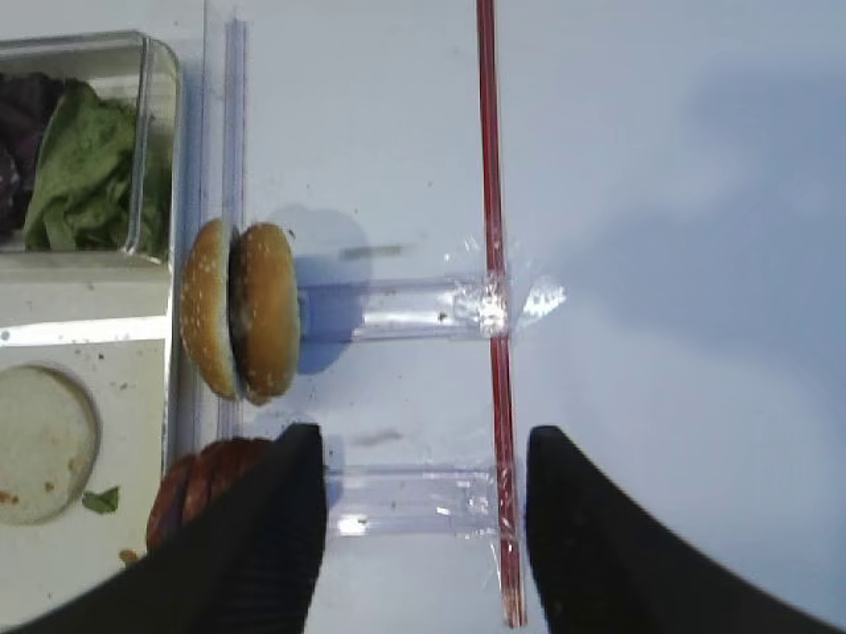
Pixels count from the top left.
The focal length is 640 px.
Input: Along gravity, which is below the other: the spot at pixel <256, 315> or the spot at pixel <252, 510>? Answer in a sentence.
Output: The one that's lower is the spot at pixel <256, 315>.
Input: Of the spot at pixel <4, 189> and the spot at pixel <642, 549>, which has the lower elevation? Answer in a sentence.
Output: The one that's lower is the spot at pixel <4, 189>.
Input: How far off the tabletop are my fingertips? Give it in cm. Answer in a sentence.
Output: The fingertips are 25.8 cm off the tabletop.
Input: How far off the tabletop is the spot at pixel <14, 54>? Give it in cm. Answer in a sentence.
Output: Relative to the tabletop, the height of the spot at pixel <14, 54> is 3.7 cm.
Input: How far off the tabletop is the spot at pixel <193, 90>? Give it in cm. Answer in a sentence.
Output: Relative to the tabletop, the height of the spot at pixel <193, 90> is 0.0 cm.
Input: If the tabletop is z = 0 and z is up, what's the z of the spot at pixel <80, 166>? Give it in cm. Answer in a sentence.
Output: Measured up from the tabletop, the spot at pixel <80, 166> is at 3.5 cm.
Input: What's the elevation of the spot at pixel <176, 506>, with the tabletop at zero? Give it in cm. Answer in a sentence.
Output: The spot at pixel <176, 506> is 6.4 cm above the tabletop.
